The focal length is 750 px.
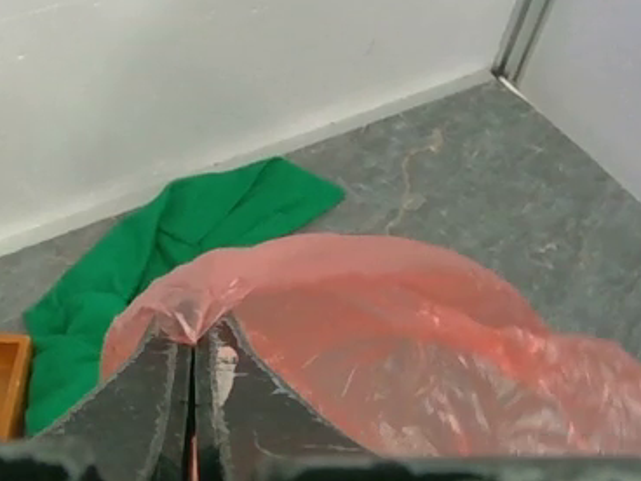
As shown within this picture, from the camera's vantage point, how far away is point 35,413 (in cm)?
55.1

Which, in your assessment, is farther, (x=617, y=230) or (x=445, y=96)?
(x=445, y=96)

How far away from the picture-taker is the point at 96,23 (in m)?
0.605

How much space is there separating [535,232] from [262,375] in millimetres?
735

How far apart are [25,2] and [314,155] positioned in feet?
1.193

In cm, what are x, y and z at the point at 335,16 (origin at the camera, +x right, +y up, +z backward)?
(1.2, 22.4, -75.7)

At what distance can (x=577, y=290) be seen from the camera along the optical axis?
76.3 cm

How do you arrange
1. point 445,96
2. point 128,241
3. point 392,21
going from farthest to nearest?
point 445,96 → point 392,21 → point 128,241

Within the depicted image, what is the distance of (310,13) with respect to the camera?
0.735 m

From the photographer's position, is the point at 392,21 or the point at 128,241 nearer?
the point at 128,241

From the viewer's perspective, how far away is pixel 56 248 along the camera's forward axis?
71.2 centimetres

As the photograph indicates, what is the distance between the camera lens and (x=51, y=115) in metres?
0.647

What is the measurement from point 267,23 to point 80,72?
18.7cm

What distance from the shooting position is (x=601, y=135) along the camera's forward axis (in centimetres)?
89.7

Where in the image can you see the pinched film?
(363, 318)

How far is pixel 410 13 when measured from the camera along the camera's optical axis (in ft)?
2.679

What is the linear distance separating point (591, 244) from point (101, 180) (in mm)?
495

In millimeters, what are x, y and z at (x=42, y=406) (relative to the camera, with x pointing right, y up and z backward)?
(-212, -127, -552)
